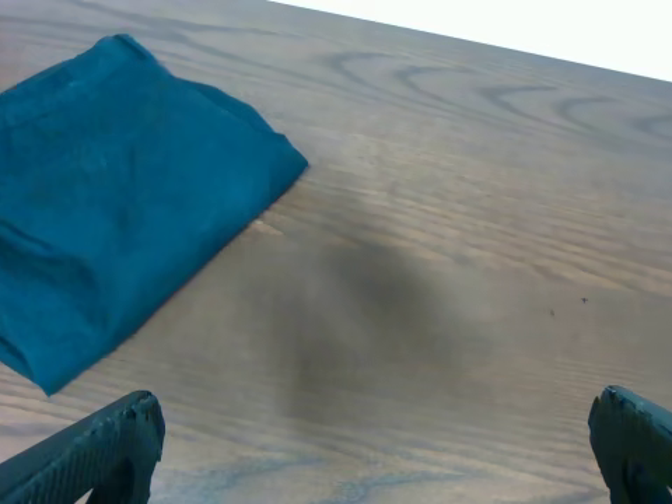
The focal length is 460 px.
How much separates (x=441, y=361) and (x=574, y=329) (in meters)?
0.13

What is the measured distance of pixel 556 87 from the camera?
55.6 cm

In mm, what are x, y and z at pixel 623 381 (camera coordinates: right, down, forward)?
(249, 112, 370)

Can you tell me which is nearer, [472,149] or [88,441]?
[88,441]

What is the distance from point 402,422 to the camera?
346mm

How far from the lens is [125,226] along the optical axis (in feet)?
1.22

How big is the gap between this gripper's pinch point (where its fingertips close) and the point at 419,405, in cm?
27.8

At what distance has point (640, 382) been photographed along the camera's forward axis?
370 mm

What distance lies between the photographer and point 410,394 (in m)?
0.36

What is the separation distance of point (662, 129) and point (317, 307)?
49.3 centimetres

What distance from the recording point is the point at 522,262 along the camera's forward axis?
0.42 meters

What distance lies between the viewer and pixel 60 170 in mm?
394

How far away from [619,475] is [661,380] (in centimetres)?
38.0

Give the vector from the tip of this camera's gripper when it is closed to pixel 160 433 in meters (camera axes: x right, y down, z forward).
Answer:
(-0.045, 0.005, 0.005)

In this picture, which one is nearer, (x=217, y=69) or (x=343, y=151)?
(x=343, y=151)

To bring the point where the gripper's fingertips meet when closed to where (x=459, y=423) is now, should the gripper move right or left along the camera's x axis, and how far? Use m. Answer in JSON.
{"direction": "right", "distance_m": 0.089}

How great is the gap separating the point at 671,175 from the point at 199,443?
22.18 inches

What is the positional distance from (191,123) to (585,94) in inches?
18.79

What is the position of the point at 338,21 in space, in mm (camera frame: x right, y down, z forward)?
(4, -297, 587)

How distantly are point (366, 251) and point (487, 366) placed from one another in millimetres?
147

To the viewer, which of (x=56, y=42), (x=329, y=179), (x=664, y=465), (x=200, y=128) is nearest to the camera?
(x=664, y=465)

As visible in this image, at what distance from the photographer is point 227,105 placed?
45.1cm

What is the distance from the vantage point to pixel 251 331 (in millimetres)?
376

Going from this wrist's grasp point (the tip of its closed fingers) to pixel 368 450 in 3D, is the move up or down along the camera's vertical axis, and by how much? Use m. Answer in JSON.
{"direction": "down", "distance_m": 0.113}

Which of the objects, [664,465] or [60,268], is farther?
[60,268]

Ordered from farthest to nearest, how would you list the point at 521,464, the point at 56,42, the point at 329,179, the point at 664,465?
the point at 56,42, the point at 329,179, the point at 521,464, the point at 664,465

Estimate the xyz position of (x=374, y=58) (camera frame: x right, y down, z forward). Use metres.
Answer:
(0.048, -0.239, 0.556)
